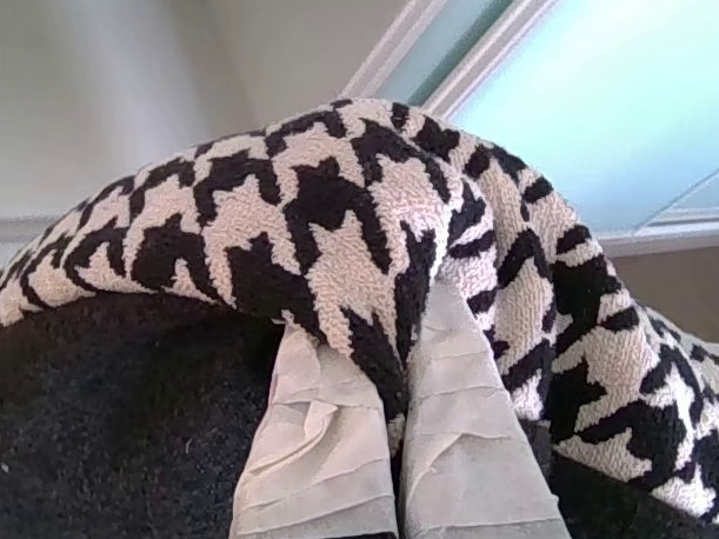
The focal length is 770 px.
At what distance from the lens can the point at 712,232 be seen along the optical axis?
1.70 meters

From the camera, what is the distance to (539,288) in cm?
13.3

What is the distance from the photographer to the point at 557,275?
141 millimetres

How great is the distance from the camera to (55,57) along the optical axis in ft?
3.30

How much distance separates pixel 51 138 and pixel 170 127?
6.49 inches

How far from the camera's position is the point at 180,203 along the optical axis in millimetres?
126

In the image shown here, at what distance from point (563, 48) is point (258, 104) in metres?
0.45

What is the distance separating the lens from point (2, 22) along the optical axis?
0.98 meters

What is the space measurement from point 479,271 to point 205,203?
1.80 inches

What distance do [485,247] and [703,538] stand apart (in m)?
0.07

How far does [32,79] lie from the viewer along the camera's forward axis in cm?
99.1

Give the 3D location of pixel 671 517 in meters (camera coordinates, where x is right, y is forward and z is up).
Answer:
(0.058, 0.145, -0.046)

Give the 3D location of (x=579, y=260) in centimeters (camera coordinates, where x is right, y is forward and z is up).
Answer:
(3.9, 14.2, 0.1)

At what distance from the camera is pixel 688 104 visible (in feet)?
3.64

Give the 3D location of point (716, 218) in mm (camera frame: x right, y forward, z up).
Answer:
(750, 1691, 105)

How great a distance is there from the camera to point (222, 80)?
114.6cm

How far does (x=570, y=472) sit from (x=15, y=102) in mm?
981

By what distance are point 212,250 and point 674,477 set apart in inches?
3.69
